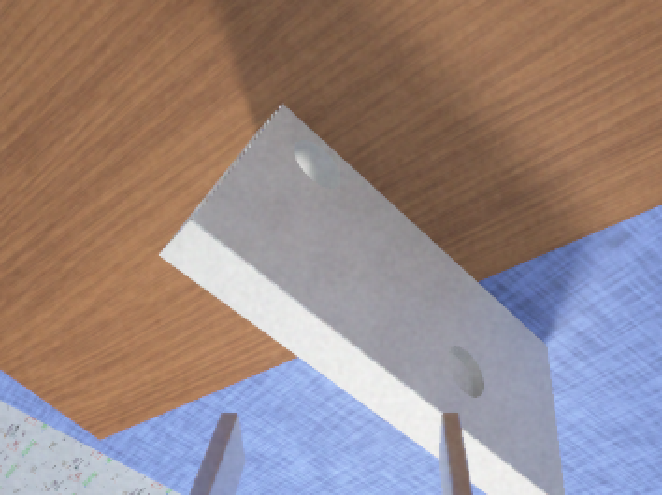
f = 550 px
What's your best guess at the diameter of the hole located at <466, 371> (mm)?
23 millimeters
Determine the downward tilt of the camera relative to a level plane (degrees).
52 degrees
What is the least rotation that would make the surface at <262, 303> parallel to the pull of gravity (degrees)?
90 degrees
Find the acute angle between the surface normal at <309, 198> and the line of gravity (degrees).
90 degrees
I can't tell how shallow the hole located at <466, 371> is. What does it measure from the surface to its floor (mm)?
6 millimeters
